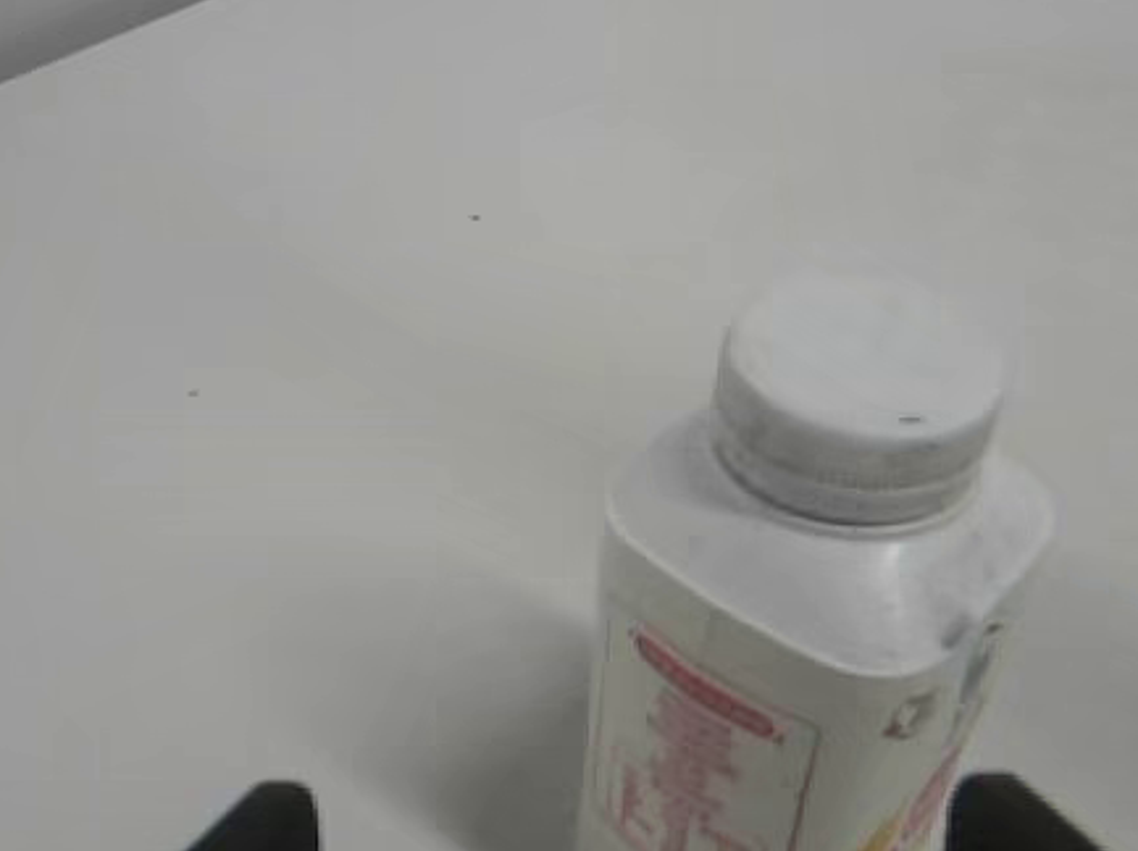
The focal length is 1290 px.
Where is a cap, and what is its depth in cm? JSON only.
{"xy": [858, 397], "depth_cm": 15.8}
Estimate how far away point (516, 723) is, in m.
0.266
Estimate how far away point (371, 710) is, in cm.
26.6
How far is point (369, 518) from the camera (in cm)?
30.4
